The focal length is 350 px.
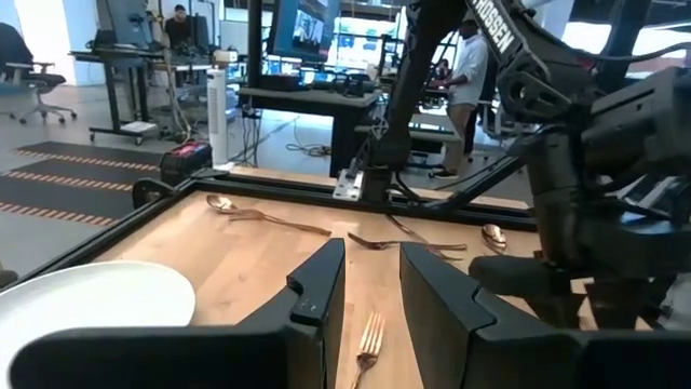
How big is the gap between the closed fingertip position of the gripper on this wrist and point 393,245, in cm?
47.0

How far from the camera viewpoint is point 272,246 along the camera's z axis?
53.4 centimetres

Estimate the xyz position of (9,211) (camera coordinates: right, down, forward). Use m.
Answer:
(-2.150, 0.084, 2.194)

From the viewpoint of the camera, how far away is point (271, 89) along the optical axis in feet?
4.04

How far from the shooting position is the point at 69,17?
13.277ft

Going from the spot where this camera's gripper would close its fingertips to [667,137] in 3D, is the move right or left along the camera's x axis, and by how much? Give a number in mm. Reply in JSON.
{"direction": "right", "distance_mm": 203}

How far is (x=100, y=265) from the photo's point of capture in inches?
16.01

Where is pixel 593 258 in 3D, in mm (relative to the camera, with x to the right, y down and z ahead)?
(198, 49, 281)

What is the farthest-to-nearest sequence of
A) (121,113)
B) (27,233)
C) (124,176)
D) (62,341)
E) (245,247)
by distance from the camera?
(121,113) → (124,176) → (27,233) → (245,247) → (62,341)

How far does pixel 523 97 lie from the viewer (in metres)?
0.32

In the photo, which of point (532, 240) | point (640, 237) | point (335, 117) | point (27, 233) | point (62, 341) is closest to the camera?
point (62, 341)

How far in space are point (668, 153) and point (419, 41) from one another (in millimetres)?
363

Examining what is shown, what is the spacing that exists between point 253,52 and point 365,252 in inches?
36.74

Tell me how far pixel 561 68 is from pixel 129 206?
2.68 meters

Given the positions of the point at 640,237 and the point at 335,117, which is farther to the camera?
the point at 335,117

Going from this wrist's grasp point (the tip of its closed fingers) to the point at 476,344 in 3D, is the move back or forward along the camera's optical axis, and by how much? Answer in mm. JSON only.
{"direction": "back", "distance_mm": 47}

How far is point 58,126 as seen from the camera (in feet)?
13.46

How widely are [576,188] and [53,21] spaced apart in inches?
223.56

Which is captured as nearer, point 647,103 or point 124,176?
point 647,103

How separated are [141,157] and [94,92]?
201.7 centimetres

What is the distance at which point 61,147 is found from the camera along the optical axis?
342.7 centimetres

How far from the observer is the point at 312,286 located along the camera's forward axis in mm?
73

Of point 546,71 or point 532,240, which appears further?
point 532,240

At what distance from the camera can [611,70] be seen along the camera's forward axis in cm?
56.2

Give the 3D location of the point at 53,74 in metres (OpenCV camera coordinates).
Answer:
(-3.681, -1.546, 4.313)

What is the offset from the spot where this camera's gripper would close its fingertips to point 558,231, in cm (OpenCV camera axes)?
(17.0, 1.0, 18.8)

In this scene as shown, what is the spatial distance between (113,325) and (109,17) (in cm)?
417.3
